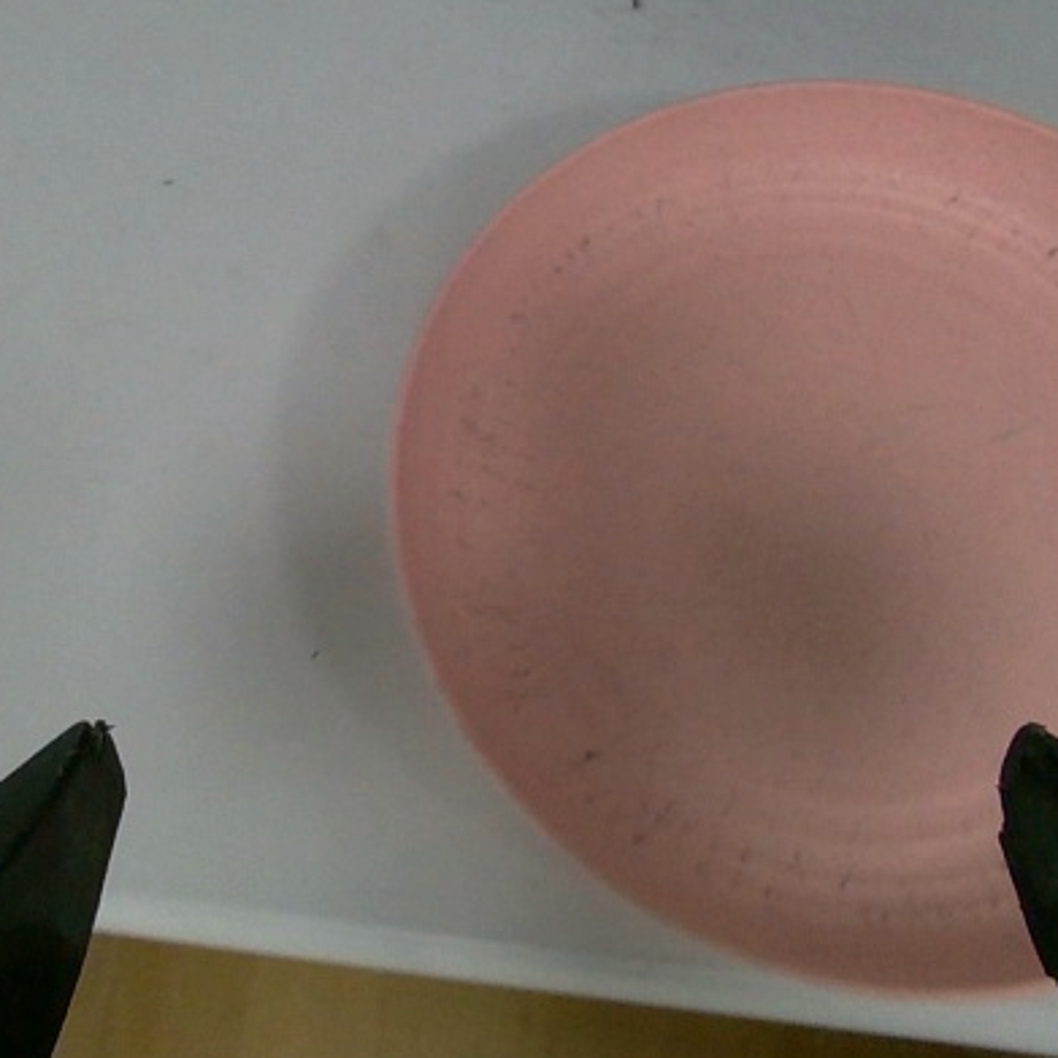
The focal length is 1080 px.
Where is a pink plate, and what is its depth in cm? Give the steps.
Location: (861, 531)
Endpoints: (848, 85), (848, 983)
Size in the image = 983 - 85 = 898 px
Actual size ≈ 22.1 cm
Depth = focal length * actual size / size in the image = 1080 * 22.1 / 898 = 26.6 cm
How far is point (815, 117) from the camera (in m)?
0.288
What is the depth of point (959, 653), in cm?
26.0
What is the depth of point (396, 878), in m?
0.249
